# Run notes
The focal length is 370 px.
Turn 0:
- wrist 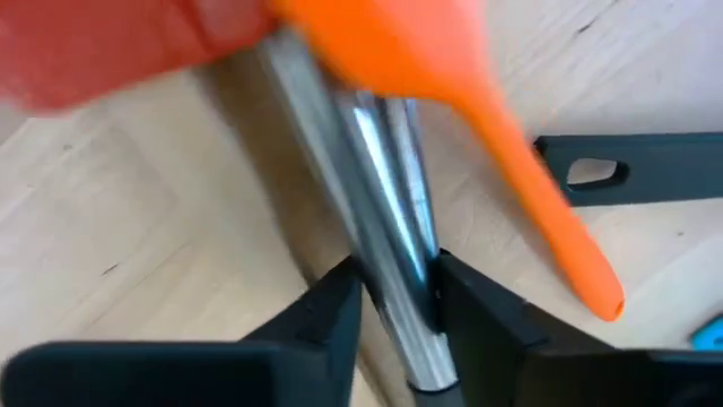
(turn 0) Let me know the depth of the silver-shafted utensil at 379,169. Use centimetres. 8.3 cm
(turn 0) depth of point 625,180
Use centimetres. 11.5 cm
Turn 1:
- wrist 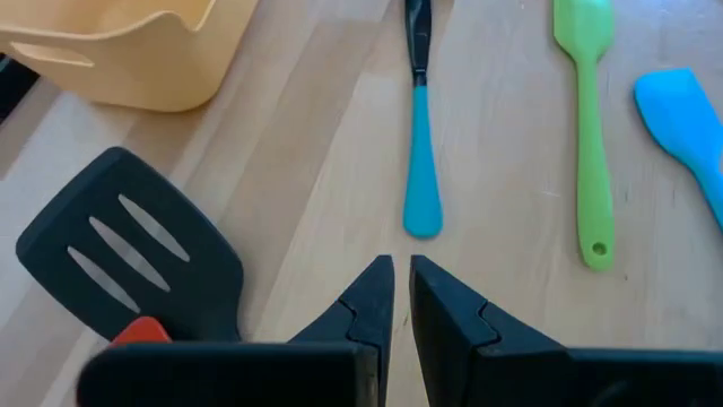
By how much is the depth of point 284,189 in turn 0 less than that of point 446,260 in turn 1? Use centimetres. 10.1 cm
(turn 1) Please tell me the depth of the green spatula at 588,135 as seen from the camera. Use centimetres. 21.8 cm
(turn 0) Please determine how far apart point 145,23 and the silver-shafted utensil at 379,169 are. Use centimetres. 5.3 cm
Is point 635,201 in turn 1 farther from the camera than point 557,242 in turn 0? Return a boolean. True
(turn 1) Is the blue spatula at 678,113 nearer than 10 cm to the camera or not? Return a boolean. False
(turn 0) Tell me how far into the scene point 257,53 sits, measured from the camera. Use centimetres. 8.1 cm
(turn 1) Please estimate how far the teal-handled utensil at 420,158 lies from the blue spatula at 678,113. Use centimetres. 15.6 cm
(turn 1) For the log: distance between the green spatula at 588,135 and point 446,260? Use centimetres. 11.7 cm
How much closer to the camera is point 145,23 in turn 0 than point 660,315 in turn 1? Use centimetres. 11.3 cm
